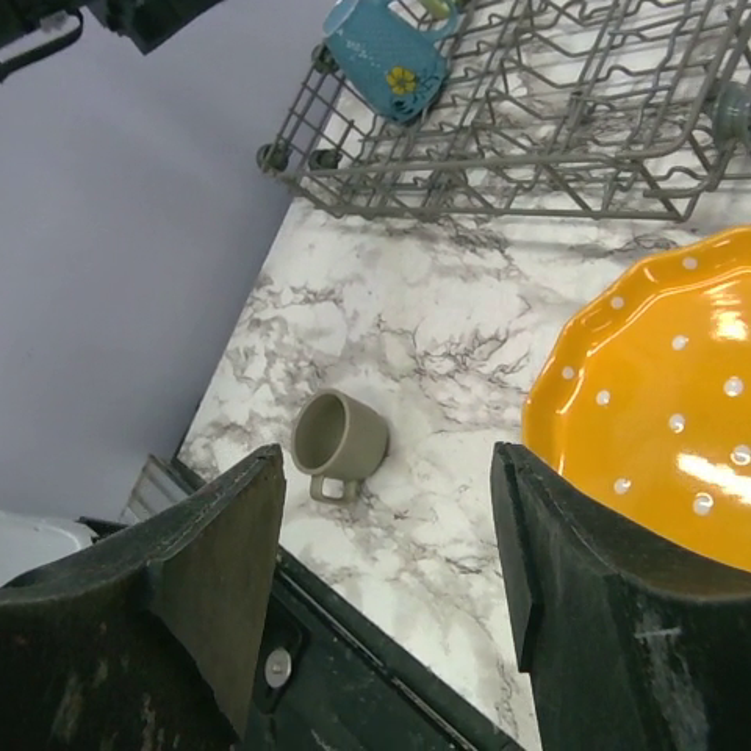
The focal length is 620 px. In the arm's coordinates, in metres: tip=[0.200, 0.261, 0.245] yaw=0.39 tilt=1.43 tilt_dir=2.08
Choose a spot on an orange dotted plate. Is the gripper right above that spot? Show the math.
Orange dotted plate: pixel (725, 398)
Spot straight below the gripper: (710, 592)
Offset right in the picture ≈ 0.041 m
Offset up in the picture ≈ 0.074 m
Picture right, in the arm's axes = (cos(yaw), sin(yaw)) = (cos(0.39), sin(0.39)) = (0.925, 0.380)
Picture up, in the arm's axes = (-sin(yaw), cos(yaw)) = (-0.380, 0.925)
Move = offset right · picture right + offset up · picture up = 0.041 · (0.925, 0.380) + 0.074 · (-0.380, 0.925) = (0.010, 0.084) m
New position = tip + move = (0.200, 0.261) + (0.010, 0.084) = (0.210, 0.345) m
Distance to move = √(0.010² + 0.084²) = 0.085 m
Lined up (within 0.02 m)? 0.085 ≥ 0.02, so no
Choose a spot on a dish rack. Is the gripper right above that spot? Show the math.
Dish rack: pixel (578, 108)
Spot straight below the gripper: (710, 592)
Offset right in the picture ≈ -0.004 m
Offset up in the picture ≈ 0.349 m
Picture right, in the arm's axes = (cos(yaw), sin(yaw)) = (cos(0.39), sin(0.39)) = (0.925, 0.380)
Picture up, in the arm's axes = (-sin(yaw), cos(yaw)) = (-0.380, 0.925)
Move = offset right · picture right + offset up · picture up = -0.004 · (0.925, 0.380) + 0.349 · (-0.380, 0.925) = (-0.136, 0.321) m
New position = tip + move = (0.200, 0.261) + (-0.136, 0.321) = (0.064, 0.582) m
Distance to move = √((-0.136)² + 0.321²) = 0.349 m
Lined up (within 0.02 m)? 0.349 ≥ 0.02, so no
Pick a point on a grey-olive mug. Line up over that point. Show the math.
Grey-olive mug: pixel (332, 418)
Spot straight below the gripper: (710, 592)
Offset right in the picture ≈ -0.242 m
Offset up in the picture ≈ 0.161 m
Picture right, in the arm's axes = (cos(yaw), sin(yaw)) = (cos(0.39), sin(0.39)) = (0.925, 0.380)
Picture up, in the arm's axes = (-sin(yaw), cos(yaw)) = (-0.380, 0.925)
Move = offset right · picture right + offset up · picture up = -0.242 · (0.925, 0.380) + 0.161 · (-0.380, 0.925) = (-0.285, 0.057) m
New position = tip + move = (0.200, 0.261) + (-0.285, 0.057) = (-0.085, 0.318) m
Distance to move = √((-0.285)² + 0.057²) = 0.291 m
Lined up to begin with (within 0.02 m)? 0.291 ≥ 0.02, so no
